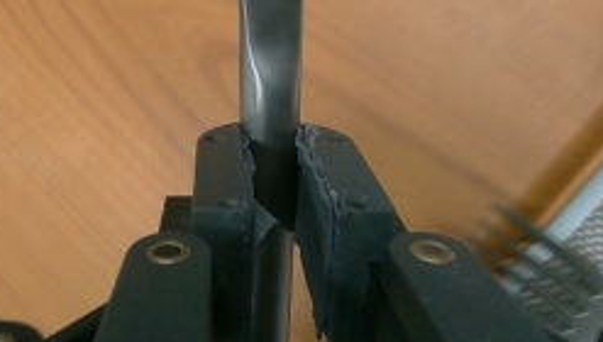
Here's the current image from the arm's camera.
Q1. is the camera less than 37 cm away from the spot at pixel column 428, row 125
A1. yes

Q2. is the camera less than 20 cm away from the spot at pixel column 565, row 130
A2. yes

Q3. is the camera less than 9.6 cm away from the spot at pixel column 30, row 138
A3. no

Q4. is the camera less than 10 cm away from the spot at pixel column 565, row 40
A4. no

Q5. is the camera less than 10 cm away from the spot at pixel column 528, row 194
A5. no

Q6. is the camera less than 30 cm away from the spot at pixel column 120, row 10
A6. yes

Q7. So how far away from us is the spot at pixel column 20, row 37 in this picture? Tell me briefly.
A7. 20.9 cm from the camera.

